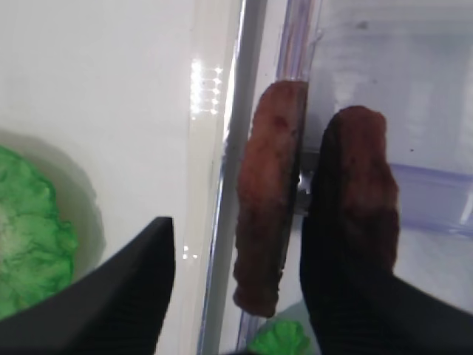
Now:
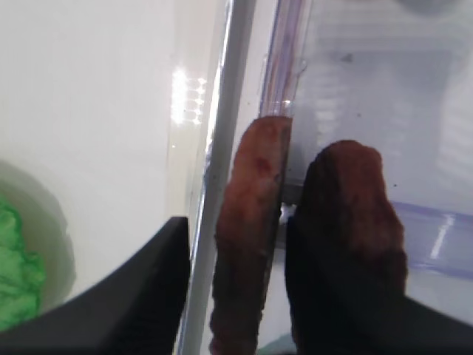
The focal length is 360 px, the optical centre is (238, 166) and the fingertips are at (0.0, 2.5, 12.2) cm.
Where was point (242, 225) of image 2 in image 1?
[261, 177]
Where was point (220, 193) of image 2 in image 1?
[239, 162]
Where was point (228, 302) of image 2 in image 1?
[249, 249]
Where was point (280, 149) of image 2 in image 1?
[296, 108]
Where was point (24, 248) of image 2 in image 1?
[57, 216]
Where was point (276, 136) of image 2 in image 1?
[292, 97]
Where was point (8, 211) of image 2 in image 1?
[42, 181]
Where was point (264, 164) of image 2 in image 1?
[282, 122]
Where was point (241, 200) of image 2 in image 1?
[260, 154]
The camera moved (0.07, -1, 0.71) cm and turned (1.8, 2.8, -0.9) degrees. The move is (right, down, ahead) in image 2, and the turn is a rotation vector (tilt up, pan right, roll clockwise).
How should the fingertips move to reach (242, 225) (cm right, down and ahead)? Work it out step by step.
Same point in image 1: (261, 177)
Lens distortion: small
Corrected for the turn = (261, 177) rotated by (-1.8, -2.8, 0.9) degrees = (243, 189)
Disparity in y = 189 - 225 = -36 px
Pixels from centre = 189 - 166 = 23 px
Depth = (focal length * move down - pixels from centre * move ahead) / disparity = (360 * (-1) - 23 * 0.71) / (-36) = (-360 - 16.33) / (-36) = -376.33 / (-36) = 10.5 cm
Right of the camera = (x - centre x) * depth / focal length = (242 - 238) * 10.5 / 360 = 0.1 cm
Down from the camera = (y - centre y) * depth / focal length = (225 - 166) * 10.5 / 360 = 1.7 cm
Offset = (right, down, depth) - fingertips = (0.1, 1.7, 10.5) - (0.0, 2.5, 12.2) = (0.1, -0.8, -1.7) cm
Between the fingers? maybe
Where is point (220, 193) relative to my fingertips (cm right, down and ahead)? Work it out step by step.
Same point in image 1: (239, 162)
Lens distortion: small
Corrected for the turn = (239, 162) rotated by (-1.8, -2.8, 0.9) degrees = (221, 173)
Disparity in y = 173 - 193 = -20 px
Pixels from centre = 173 - 166 = 7 px
Depth = (focal length * move down - pixels from centre * move ahead) / disparity = (360 * (-1) - 7 * 0.71) / (-20) = (-360 - 4.97) / (-20) = -364.97 / (-20) = 18.2 cm
Right of the camera = (x - centre x) * depth / focal length = (220 - 238) * 18.2 / 360 = -0.9 cm
Down from the camera = (y - centre y) * depth / focal length = (193 - 166) * 18.2 / 360 = 1.4 cm
Offset = (right, down, depth) - fingertips = (-0.9, 1.4, 18.2) - (0.0, 2.5, 12.2) = (-0.9, -1.1, 6.0) cm
Between the fingers? no
